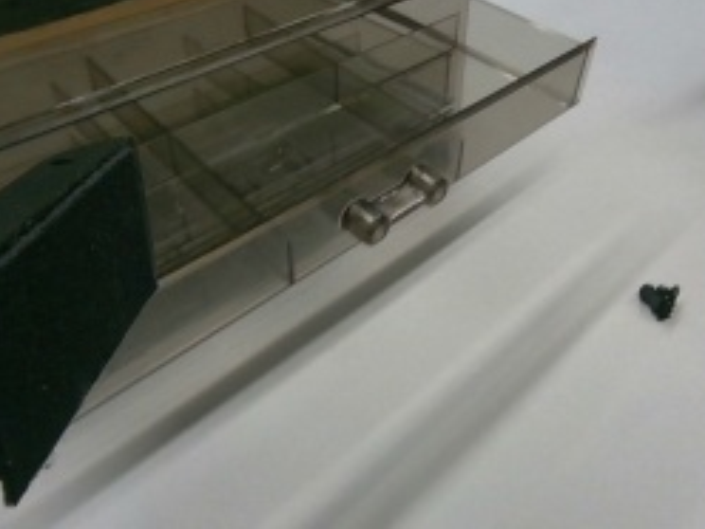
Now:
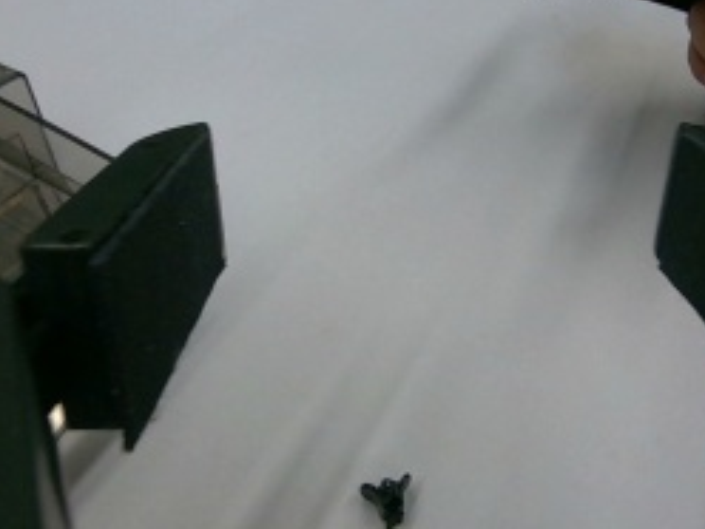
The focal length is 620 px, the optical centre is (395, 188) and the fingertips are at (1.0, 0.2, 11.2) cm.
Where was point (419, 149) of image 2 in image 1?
[681, 112]
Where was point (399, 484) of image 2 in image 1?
[670, 291]
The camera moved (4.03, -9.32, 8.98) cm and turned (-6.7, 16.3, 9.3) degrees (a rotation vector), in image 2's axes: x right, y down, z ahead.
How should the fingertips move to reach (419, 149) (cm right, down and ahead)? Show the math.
In image 1: (681, 112)
Lens distortion: small
With the camera's turn undone = (681, 112) rotated by (6.7, -16.3, -9.3) degrees = (472, 17)
Shift in y = 17 - 149 = -132 px
Pixels from centre = 17 - 188 = -171 px
Depth = (focal length · move down - pixels from centre · move ahead) / shift = (620 · (-9.32) - (-171) · 8.98) / (-132) = (-5778.4 - (-1535.58)) / (-132) = -4242.82 / (-132) = 32.1 cm
Right of the camera = (x - centre x) · depth / focal length = (419 - 395) · 32.1 / 620 = 1.2 cm
Down from the camera = (y - centre y) · depth / focal length = (149 - 188) · 32.1 / 620 = -2.0 cm
From the fingertips = (right, down, depth) - fingertips = (1.2, -2.0, 32.1) - (1.0, 0.2, 11.2) = (0.2, -2.2, 20.9) cm
Between the fingers? no
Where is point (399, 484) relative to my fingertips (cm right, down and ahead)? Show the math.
In image 1: (670, 291)
Lens distortion: small
With the camera's turn undone = (670, 291) rotated by (6.7, -16.3, -9.3) degrees = (483, 184)
Shift in y = 184 - 484 = -300 px
Pixels from centre = 184 - 188 = -4 px
Depth = (focal length · move down - pixels from centre · move ahead) / shift = (620 · (-9.32) - (-4) · 8.98) / (-300) = (-5778.4 - (-35.92)) / (-300) = -5742.48 / (-300) = 19.1 cm
Right of the camera = (x - centre x) · depth / focal length = (399 - 395) · 19.1 / 620 = 0.1 cm
Down from the camera = (y - centre y) · depth / focal length = (484 - 188) · 19.1 / 620 = 9.1 cm
From the fingertips = (right, down, depth) - fingertips = (0.1, 9.1, 19.1) - (1.0, 0.2, 11.2) = (-0.9, 8.9, 7.9) cm
Between the fingers? no
